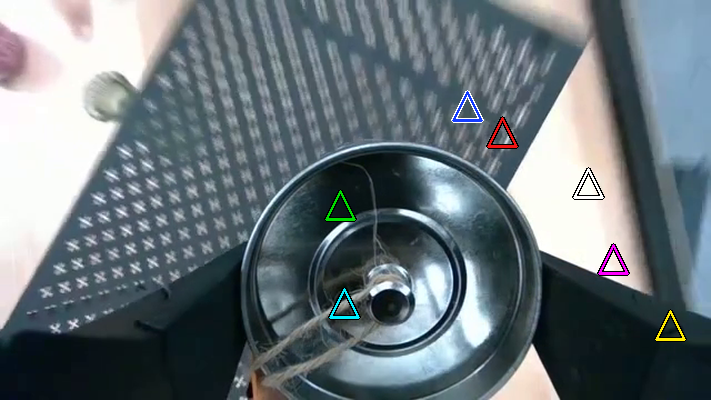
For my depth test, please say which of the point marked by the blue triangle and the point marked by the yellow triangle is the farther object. point marked by the blue triangle
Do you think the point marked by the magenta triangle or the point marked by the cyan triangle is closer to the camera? point marked by the cyan triangle
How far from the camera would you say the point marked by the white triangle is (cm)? 32.6
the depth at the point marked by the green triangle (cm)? 9.3
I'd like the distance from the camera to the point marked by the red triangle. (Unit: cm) 20.1
